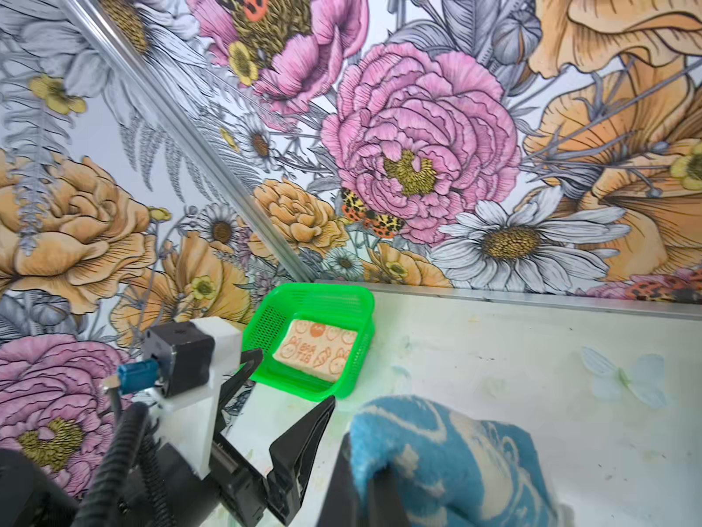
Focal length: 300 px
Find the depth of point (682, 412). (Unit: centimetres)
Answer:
38.7cm
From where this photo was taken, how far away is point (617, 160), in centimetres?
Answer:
38.2cm
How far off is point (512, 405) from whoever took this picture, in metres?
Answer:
0.488m
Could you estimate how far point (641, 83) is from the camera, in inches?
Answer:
12.7in
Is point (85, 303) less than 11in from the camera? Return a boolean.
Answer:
false
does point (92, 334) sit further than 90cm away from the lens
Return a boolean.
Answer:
false
